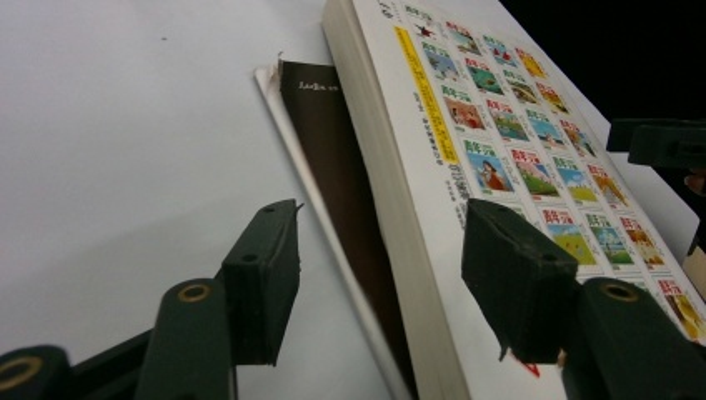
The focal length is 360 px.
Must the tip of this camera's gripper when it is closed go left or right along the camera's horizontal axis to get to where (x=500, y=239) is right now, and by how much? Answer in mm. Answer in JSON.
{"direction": "right", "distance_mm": 24}

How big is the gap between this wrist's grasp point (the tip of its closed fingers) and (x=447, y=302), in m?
0.035

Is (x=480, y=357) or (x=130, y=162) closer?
(x=480, y=357)

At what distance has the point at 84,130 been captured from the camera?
0.435 ft

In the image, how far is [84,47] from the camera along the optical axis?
146 mm

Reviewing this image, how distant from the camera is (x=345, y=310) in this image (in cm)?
14.8

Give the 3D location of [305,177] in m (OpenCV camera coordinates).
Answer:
(-0.022, -0.010, 0.166)

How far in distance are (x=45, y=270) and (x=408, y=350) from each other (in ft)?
0.424

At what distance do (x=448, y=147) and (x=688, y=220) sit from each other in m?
0.329

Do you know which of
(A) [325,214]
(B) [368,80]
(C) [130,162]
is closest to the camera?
(C) [130,162]

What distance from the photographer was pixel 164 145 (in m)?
0.145

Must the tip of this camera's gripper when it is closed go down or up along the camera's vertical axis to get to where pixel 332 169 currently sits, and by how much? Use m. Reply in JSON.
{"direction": "up", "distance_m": 0.022}

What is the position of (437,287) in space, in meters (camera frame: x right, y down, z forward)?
(0.028, 0.030, 0.122)

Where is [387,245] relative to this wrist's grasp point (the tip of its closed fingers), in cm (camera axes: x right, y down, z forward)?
(0.6, 1.3, 5.0)

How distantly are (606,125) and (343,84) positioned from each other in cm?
31.7

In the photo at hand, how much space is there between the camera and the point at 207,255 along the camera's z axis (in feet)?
0.440

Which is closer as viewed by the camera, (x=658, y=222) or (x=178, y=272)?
(x=178, y=272)

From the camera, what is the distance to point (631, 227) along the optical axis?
0.779 feet

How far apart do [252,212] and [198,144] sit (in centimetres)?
3.7

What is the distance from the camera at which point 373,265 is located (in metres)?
0.158

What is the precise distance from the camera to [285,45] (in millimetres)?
206

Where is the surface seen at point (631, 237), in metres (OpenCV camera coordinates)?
(0.180, 0.024, 0.231)

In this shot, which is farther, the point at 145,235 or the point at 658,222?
the point at 658,222

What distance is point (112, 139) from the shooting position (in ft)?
0.448

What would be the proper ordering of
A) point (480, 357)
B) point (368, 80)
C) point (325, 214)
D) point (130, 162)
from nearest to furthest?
point (480, 357) < point (130, 162) < point (325, 214) < point (368, 80)

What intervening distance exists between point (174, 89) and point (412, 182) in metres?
0.112
